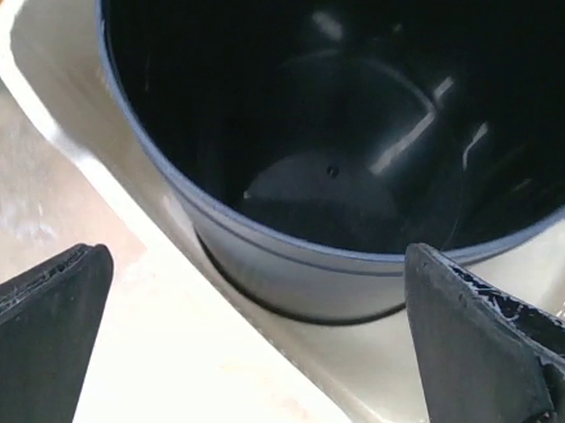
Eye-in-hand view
<question>Is the gripper to the left of the black bucket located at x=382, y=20 in the image? Return a boolean.</question>
<answer>True</answer>
<question>How much does the wrist need to advance for the fingertips to be even with the black bucket? Roughly is fine.</question>
<answer>28cm.</answer>
